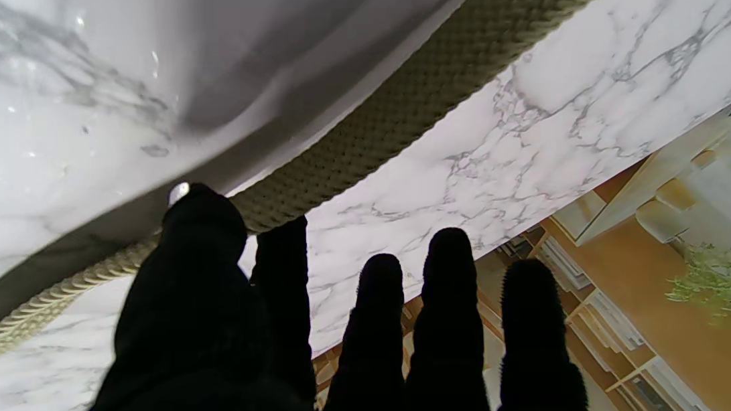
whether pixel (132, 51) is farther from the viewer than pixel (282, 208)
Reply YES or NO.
NO

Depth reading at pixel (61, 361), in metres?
0.199 m

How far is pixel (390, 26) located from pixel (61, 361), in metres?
0.245 m

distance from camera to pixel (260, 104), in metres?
0.124 m

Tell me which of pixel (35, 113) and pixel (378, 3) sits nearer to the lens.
Pixel (35, 113)

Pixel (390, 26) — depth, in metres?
0.123 m

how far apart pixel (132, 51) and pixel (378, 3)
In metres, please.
0.070 m

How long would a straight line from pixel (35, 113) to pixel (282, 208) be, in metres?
0.068 m

